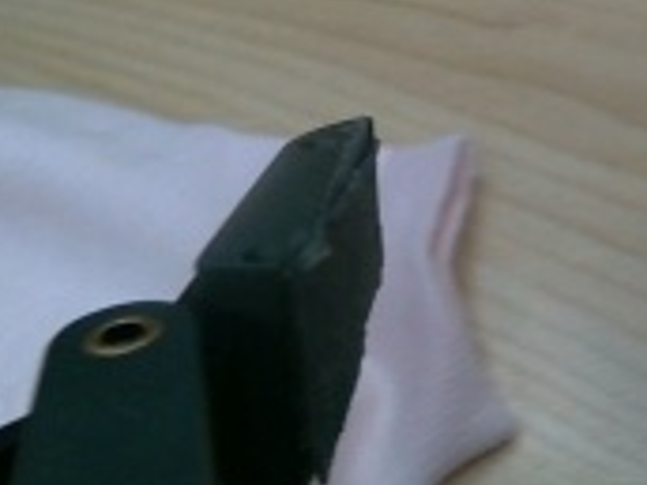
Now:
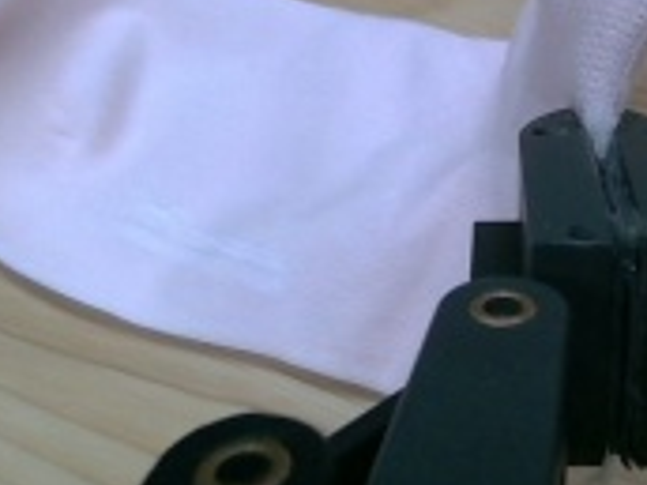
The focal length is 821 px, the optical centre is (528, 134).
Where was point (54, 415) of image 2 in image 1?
[225, 11]
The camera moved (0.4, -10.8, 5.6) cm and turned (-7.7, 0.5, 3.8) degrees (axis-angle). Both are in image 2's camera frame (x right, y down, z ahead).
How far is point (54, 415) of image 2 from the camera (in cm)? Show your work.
Same point in image 1: (225, 11)
Lens distortion: small
Without the rotation = (225, 11) rotated by (7.7, -0.5, -3.8) degrees = (197, -84)
Disparity in y = -84 − 415 = -499 px
Pixels from centre = -84 − 134 = -218 px
Depth = (focal length × move down − pixels from centre × move ahead) / disparity = (821 × (-10.8) − (-218) × 5.6) / (-499) = (-8866.8 − (-1220.8)) / (-499) = -7646 / (-499) = 15.3 cm
